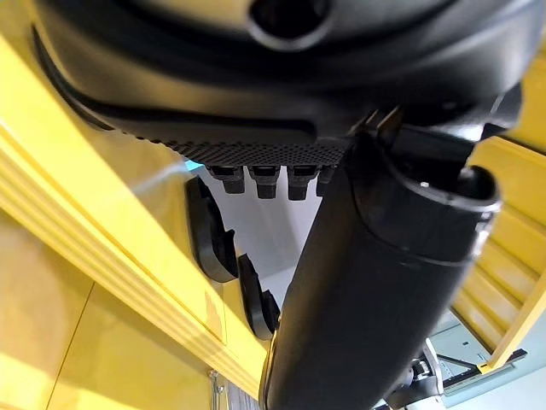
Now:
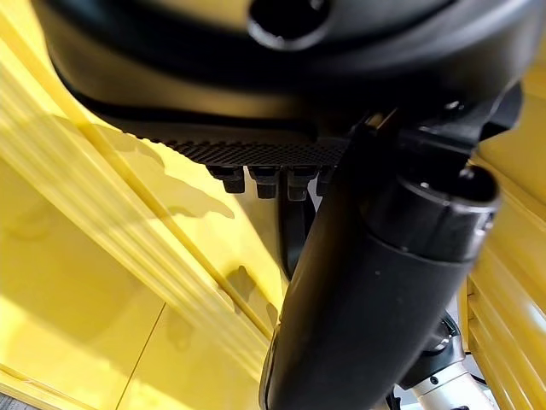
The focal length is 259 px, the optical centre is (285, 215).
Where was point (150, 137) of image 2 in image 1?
on the gripper
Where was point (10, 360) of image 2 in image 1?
out of view
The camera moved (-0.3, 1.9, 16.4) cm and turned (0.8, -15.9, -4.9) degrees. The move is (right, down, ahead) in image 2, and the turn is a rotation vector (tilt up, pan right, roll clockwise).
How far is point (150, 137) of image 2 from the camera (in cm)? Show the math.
In image 1: it moves with the camera, so can't triangulate
Depth by eye ≈ 6.8 cm
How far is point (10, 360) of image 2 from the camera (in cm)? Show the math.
In image 1: out of view, so can't triangulate
Depth by eye ≈ 38.3 cm
